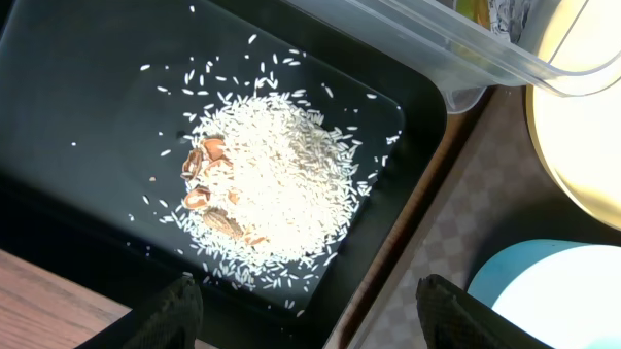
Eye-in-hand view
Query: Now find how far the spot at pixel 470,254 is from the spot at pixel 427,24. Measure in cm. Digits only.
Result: 16.6
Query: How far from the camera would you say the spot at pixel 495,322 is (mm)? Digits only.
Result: 61
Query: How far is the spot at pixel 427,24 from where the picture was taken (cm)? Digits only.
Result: 12.2
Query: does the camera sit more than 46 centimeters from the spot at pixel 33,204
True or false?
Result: False
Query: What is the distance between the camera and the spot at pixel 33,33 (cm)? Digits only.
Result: 20.2
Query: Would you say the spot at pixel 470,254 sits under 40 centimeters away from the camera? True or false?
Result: True
